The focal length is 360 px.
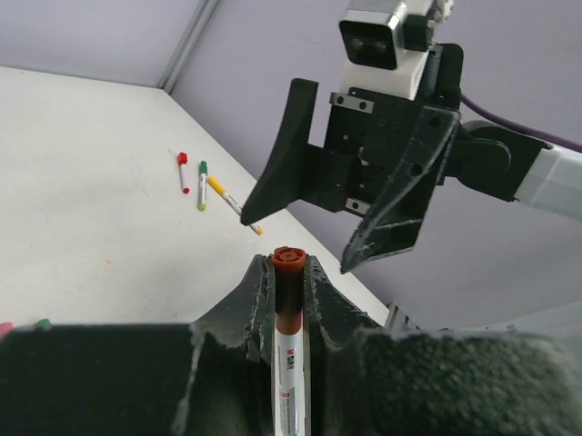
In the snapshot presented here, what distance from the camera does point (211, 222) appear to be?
56.7 cm

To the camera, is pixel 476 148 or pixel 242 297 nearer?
pixel 242 297

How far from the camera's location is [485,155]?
295mm

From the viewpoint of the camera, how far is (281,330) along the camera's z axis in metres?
0.14

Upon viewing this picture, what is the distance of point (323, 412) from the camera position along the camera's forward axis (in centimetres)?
6.4

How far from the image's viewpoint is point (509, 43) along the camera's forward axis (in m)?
0.56

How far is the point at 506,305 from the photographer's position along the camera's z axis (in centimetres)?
66.7

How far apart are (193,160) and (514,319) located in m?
0.67

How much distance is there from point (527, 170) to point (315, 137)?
0.49 m

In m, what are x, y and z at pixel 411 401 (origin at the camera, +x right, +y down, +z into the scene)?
(0.010, 0.015, 0.030)

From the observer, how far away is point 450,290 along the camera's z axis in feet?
2.31

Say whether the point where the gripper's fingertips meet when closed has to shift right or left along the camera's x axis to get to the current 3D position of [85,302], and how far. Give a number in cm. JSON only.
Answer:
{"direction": "left", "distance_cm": 20.1}

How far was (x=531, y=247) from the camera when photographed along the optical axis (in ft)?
2.05

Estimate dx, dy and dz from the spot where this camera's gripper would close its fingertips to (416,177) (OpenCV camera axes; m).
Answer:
(0.080, -0.046, 0.078)

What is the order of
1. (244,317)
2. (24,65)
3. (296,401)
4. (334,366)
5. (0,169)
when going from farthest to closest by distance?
(24,65) → (0,169) → (296,401) → (244,317) → (334,366)

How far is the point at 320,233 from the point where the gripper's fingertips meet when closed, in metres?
0.62

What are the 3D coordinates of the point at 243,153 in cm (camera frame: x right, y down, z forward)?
(-11.0, -15.4, 81.5)

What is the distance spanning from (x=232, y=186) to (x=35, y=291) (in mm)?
405

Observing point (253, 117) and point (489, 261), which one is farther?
point (253, 117)

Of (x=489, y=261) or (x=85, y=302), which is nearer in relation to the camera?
(x=85, y=302)

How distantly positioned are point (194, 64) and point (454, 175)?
70.9cm

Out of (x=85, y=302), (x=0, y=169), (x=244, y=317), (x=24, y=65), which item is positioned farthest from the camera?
(x=24, y=65)

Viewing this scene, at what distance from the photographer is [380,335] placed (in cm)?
3.3

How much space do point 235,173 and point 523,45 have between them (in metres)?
0.54

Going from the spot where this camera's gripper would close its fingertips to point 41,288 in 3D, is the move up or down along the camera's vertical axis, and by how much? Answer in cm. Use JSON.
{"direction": "down", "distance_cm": 4.4}

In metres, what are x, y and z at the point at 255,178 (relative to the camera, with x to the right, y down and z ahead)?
(-0.081, -0.099, 0.820)

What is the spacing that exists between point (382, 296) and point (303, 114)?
0.57 m
